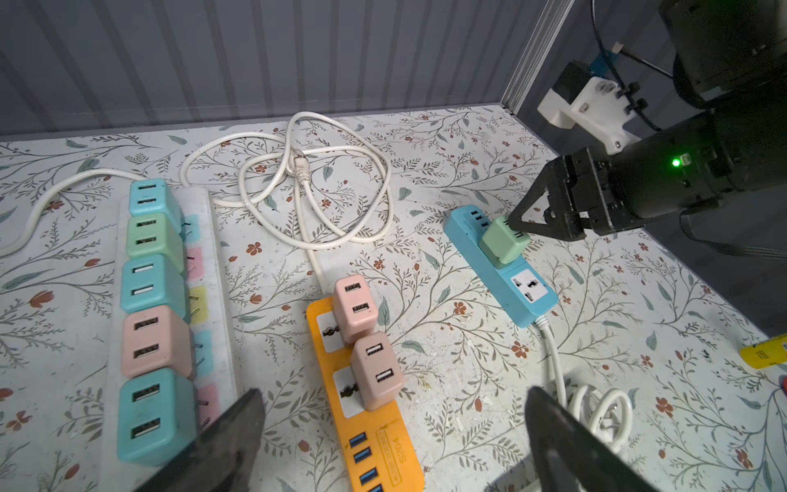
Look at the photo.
- the white power strip at [214, 385] L/R: Left
- range to the orange power strip at [383, 467] from gripper tips: 141 mm
- the mint green plug at [504, 243] depth (from camera): 307 mm
- lateral move to align with the bare pink socket at [157, 335]: 151 mm to the left
- the bare pink socket at [157, 335] distance along gripper axis: 71 mm
- gripper advance to level with the white power strip at [214, 385]: 77 mm
- the mint green plug at [504, 243] side relative to gripper (left/right): Right
